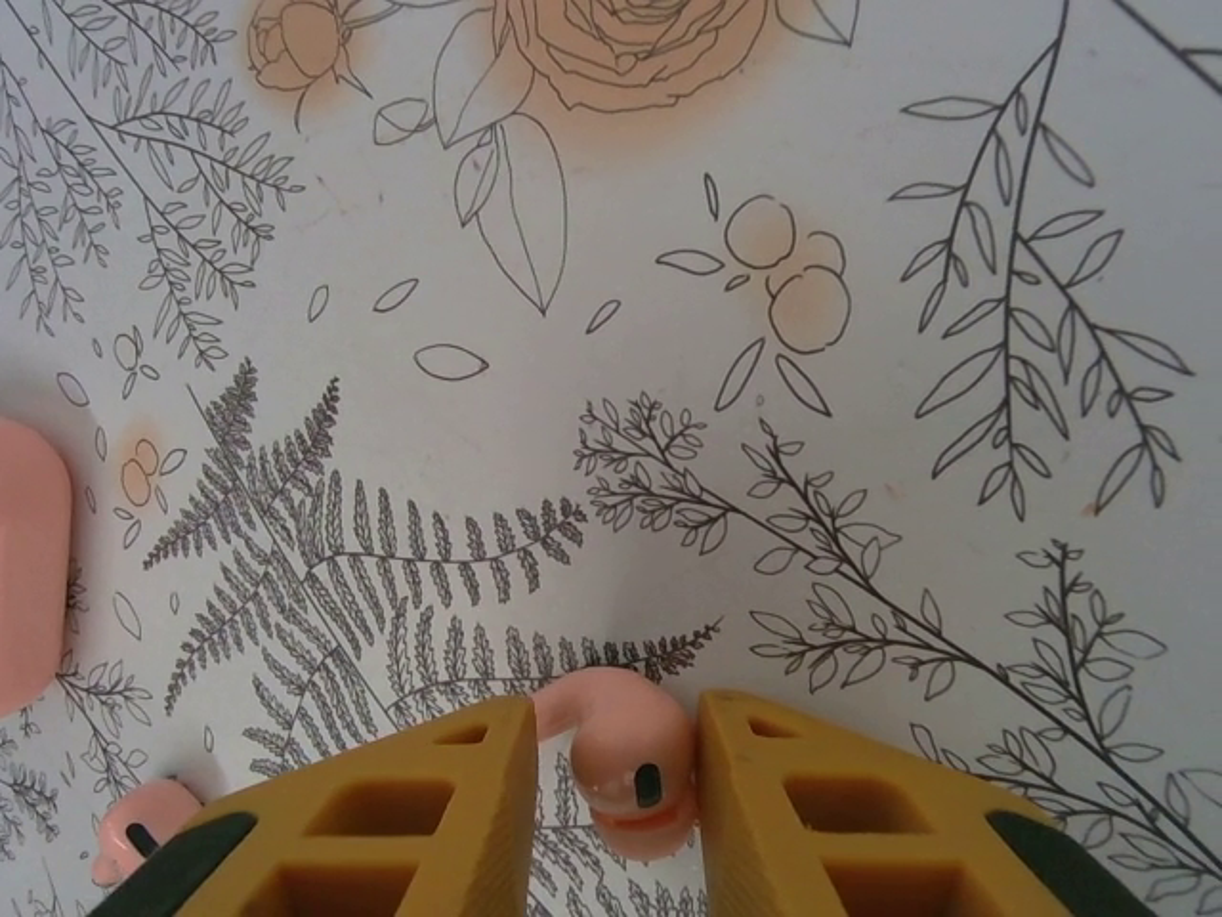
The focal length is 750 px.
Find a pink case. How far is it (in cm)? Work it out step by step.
Position in the image: (35, 486)
Endpoints: (36, 434), (36, 698)
Apparent span = 698 − 434 = 264 px
Actual span ≈ 5.3 cm
Depth = focal length × actual span ÷ apparent span = 750 × 5.3 ÷ 264 = 15.1 cm
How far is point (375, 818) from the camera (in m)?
0.073
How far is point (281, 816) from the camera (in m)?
0.064
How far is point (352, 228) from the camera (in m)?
0.111
